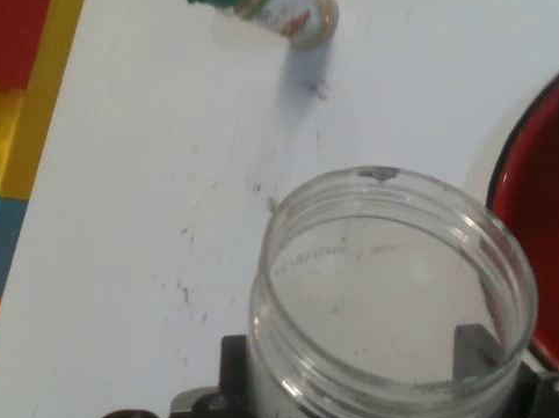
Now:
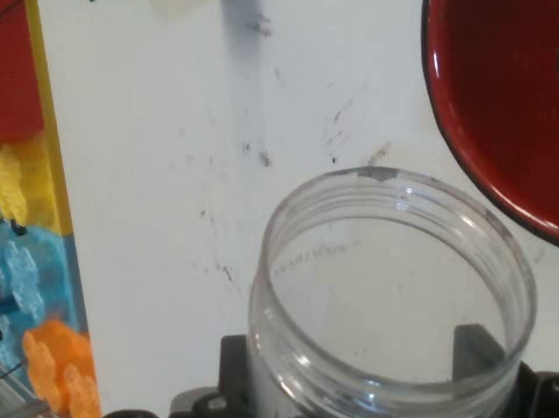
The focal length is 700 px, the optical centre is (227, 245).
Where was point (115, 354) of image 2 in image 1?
[23, 331]
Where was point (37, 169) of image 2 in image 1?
[1, 124]
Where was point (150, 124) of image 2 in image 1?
[164, 130]
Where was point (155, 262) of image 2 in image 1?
[112, 258]
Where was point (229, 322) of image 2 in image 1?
[172, 340]
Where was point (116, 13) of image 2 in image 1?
[173, 19]
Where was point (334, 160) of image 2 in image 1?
hidden
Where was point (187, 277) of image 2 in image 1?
[140, 284]
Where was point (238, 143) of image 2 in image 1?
[250, 181]
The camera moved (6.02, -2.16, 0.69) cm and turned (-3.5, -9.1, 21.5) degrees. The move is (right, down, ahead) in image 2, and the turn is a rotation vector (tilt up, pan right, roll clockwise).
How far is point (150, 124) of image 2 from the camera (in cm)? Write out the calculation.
Same point in image 1: (164, 130)
Lens distortion: small
Corrected for the turn = (164, 130) rotated by (3.5, 9.1, -21.5) degrees = (227, 98)
Disparity in x = 227 − 150 = 77 px
Pixels from centre = 227 − 227 = 0 px
Depth = (focal length × move right − pixels from centre × move ahead) / disparity = (700 × 6.02 − 0 × 0.69) / 77 = (4214 − 0) / 77 = 4214 / 77 = 54.7 cm
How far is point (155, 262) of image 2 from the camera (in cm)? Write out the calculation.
Same point in image 1: (112, 258)
Lens distortion: small
Corrected for the turn = (112, 258) rotated by (3.5, 9.1, -21.5) degrees = (226, 236)
Disparity in x = 226 − 155 = 71 px
Pixels from centre = 226 − 227 = -1 px
Depth = (focal length × move right − pixels from centre × move ahead) / disparity = (700 × 6.02 − (-1) × 0.69) / 71 = (4214 − (-0.69)) / 71 = 4214.69 / 71 = 59.4 cm
